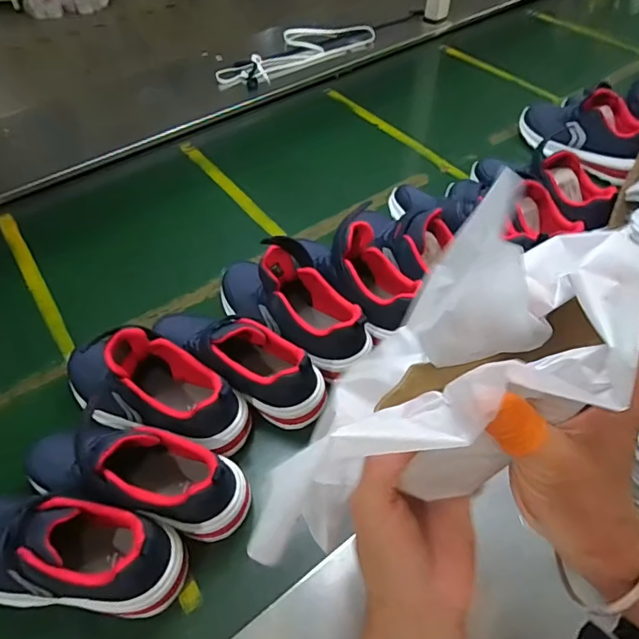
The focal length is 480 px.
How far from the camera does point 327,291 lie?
22.67 inches

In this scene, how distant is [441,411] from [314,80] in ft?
3.216

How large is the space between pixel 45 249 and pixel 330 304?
0.487 meters

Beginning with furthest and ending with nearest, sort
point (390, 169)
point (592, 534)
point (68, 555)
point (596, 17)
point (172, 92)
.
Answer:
point (596, 17) > point (172, 92) > point (390, 169) > point (68, 555) > point (592, 534)

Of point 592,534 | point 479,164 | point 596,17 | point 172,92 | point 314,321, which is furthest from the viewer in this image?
point 596,17

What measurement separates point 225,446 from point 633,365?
41.8 cm

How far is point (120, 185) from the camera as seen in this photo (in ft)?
2.891

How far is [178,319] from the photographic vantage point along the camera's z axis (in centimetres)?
59.5

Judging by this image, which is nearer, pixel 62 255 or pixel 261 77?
pixel 62 255

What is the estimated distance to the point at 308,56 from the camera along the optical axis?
3.422 feet

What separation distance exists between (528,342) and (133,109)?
1081 millimetres

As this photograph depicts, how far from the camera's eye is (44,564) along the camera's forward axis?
39.5 cm

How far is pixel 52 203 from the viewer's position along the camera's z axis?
2.729ft

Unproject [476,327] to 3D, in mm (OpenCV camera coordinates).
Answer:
(79, 4, 242)

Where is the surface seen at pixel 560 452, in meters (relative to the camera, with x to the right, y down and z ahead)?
(0.109, 0.060, 0.216)

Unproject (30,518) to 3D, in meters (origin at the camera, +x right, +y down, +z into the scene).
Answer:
(-0.254, 0.175, 0.420)

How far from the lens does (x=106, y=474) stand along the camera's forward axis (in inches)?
16.63

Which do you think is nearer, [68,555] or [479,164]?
[68,555]

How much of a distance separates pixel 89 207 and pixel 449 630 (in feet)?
2.740

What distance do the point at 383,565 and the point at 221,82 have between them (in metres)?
0.995

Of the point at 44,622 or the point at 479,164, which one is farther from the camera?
the point at 479,164

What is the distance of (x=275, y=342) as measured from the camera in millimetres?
535

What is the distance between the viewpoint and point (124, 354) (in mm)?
511
